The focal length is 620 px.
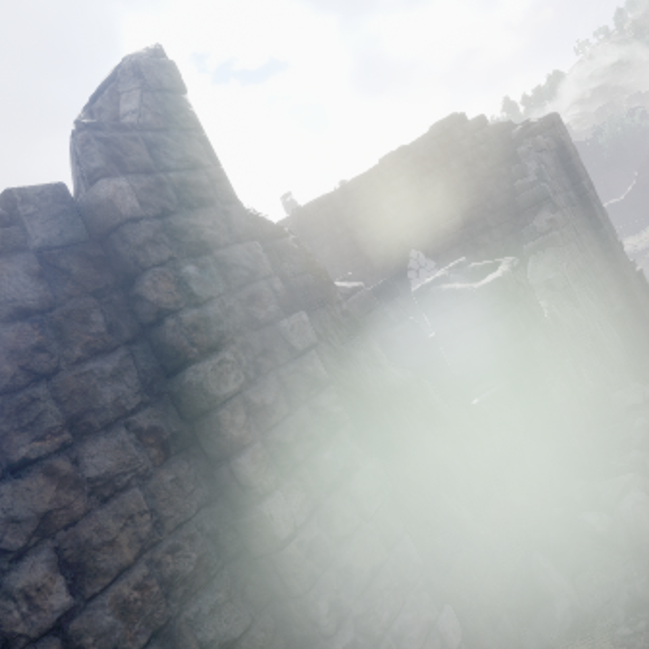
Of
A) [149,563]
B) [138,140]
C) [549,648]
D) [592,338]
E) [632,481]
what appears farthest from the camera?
[592,338]

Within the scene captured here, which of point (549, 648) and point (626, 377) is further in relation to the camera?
point (626, 377)

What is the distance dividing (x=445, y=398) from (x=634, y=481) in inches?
111

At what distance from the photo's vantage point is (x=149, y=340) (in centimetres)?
472

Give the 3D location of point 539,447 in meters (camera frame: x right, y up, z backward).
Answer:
(3.07, -1.73, -8.59)

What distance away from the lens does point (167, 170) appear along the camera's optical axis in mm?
5043

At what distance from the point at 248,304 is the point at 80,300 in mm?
1226

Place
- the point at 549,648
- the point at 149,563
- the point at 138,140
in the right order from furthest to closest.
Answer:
1. the point at 549,648
2. the point at 138,140
3. the point at 149,563

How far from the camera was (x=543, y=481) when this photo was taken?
829 centimetres

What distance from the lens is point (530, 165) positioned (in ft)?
51.9

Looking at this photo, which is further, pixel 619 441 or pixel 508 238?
pixel 508 238

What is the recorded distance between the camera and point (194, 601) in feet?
14.2

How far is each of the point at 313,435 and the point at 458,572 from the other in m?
2.41

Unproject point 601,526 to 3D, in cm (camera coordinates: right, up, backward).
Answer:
(336, -242, -729)

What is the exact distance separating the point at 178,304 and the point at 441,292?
5.57 meters

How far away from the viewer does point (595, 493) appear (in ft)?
26.5

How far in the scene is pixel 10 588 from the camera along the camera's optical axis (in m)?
3.66

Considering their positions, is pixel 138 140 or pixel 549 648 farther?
pixel 549 648

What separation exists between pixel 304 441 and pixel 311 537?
71cm

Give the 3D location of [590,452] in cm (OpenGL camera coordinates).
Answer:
(411, -197, -924)

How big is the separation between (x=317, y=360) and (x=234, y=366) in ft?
3.18

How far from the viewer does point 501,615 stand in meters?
6.64

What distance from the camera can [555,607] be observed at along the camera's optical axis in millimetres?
6899
